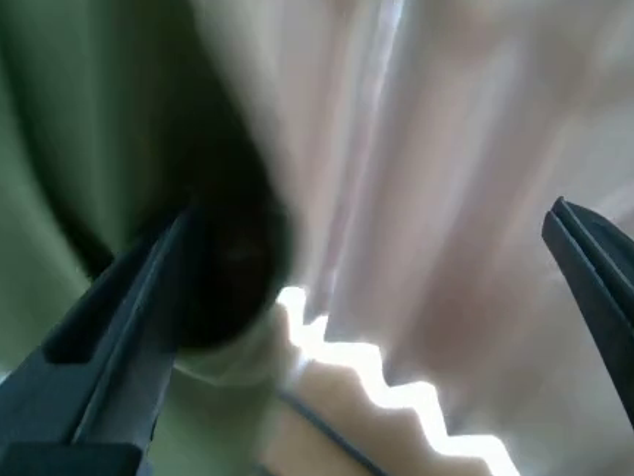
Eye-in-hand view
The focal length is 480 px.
Check whether the distance from the camera to point (x=584, y=79) exceeds 70 cm.
[A] Yes
[B] No
[B]
What's the distance to point (x=463, y=204) from the camera position?
[A] 40.0 cm
[B] 75.0 cm
[C] 21.3 cm
[B]
Distance between point (x=577, y=394) and point (x=463, y=204) please
[A] 42.0 cm
[B] 65.6 cm
[A]
Which is more close to camera, point (x=541, y=475) or point (x=441, y=5)?
[A] point (x=541, y=475)
[B] point (x=441, y=5)
[B]
From point (x=541, y=475), how far is point (x=584, y=79)?
[A] 51.1 cm
[B] 85.8 cm
[C] 144.1 cm
[D] 30.4 cm
[B]
Is the camera more than 50 cm away from point (x=577, y=394)?
[A] No
[B] Yes
[B]
